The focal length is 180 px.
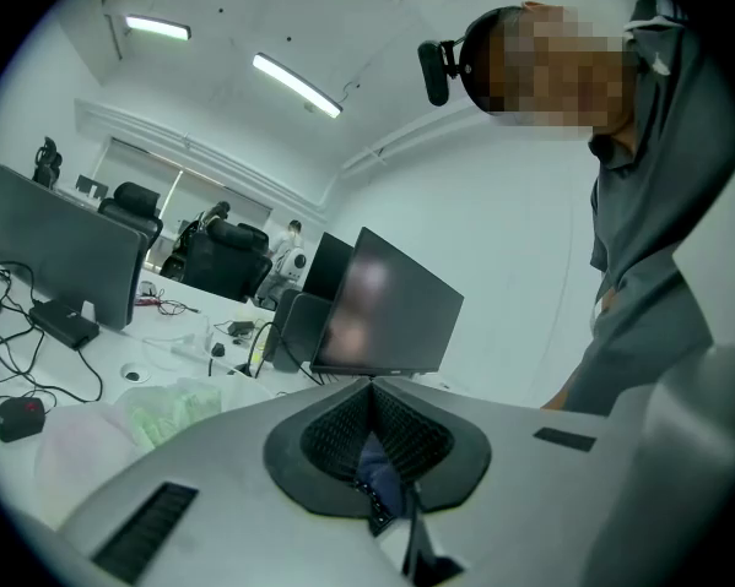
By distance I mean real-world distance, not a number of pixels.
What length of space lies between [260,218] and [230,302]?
2.732 meters

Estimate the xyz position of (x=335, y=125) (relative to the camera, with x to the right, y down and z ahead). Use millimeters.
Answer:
(-464, -2464, 2122)

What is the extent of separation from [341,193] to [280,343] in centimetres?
318.1

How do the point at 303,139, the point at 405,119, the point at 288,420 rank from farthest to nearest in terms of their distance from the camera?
the point at 303,139 > the point at 405,119 > the point at 288,420

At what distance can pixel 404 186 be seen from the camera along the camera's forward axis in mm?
1950

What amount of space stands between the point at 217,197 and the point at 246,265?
233.2cm

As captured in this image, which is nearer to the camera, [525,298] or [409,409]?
[409,409]

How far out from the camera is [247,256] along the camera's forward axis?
127.4 centimetres

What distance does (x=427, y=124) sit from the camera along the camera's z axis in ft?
4.575

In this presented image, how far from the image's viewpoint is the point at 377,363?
0.530 metres

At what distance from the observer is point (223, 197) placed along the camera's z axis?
2423 mm

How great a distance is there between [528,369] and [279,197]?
3.550 m

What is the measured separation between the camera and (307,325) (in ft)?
1.635

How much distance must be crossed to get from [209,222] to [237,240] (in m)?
0.254

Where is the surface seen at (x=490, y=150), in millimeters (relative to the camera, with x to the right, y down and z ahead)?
(1098, -1274, 1216)

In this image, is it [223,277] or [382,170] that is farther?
[382,170]

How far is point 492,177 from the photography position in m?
1.160

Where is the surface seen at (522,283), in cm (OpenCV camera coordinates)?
(87.9, -5.1, 87.8)

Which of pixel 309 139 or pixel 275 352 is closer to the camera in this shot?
pixel 275 352

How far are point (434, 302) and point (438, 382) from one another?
57.3 centimetres

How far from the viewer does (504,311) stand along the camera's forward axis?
912 mm

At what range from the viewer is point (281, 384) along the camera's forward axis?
0.450 m

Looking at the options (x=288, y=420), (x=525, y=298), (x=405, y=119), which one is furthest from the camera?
(x=405, y=119)
